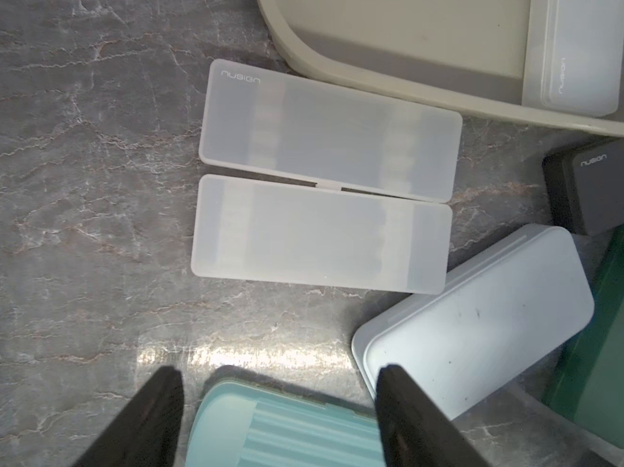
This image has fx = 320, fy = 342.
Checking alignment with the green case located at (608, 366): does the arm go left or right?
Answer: From what I can see, right.
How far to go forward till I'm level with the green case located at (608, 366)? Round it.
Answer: Looks like 12 cm.
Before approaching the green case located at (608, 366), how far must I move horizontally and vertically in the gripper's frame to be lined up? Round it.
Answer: You'd move 29 cm right and 15 cm down.
